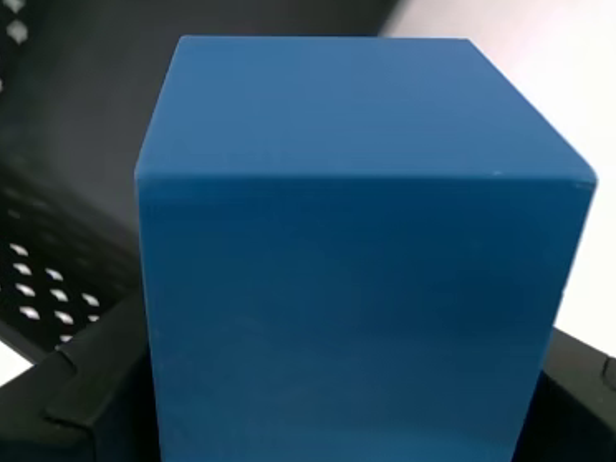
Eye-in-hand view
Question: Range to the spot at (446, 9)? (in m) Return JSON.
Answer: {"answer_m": 0.220}

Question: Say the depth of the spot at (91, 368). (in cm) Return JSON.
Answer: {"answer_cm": 6.9}

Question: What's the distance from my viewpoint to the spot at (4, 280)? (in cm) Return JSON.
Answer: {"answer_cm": 22.4}

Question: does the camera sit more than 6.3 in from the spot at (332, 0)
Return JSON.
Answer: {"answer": true}

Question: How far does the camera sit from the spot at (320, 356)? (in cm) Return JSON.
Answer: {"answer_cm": 6.6}

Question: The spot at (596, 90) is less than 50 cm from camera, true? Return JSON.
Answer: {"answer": true}

